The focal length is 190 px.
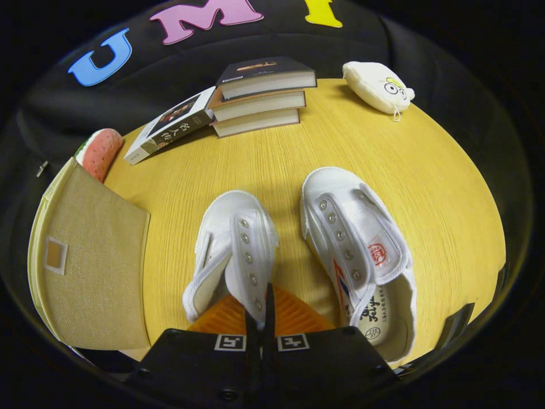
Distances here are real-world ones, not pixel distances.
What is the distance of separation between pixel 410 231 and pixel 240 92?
0.35 metres

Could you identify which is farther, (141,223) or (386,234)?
(141,223)

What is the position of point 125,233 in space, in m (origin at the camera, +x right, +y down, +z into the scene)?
(-0.213, 0.045, 0.205)

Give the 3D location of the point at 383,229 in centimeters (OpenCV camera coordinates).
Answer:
(9.0, 2.2, 13.1)

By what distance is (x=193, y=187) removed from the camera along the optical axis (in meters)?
0.29

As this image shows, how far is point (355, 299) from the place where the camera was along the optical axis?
0.362 feet

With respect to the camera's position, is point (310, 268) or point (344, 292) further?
point (310, 268)

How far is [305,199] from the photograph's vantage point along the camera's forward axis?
18.8cm

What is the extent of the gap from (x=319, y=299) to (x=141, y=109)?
88.5 centimetres

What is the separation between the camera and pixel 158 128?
1.105ft

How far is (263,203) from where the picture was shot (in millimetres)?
246

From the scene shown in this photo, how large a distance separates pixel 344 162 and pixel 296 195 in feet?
0.31

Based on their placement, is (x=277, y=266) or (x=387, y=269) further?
(x=277, y=266)

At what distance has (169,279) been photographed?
21.1 centimetres

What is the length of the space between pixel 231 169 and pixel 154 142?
0.22 metres

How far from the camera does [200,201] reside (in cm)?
27.0

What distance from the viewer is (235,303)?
0.10 meters

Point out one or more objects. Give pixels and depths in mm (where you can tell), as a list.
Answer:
- small white pouch (379,86)
- storage box (92,267)
- yellow wooden table (404,171): 225 mm
- pink toy (99,152)
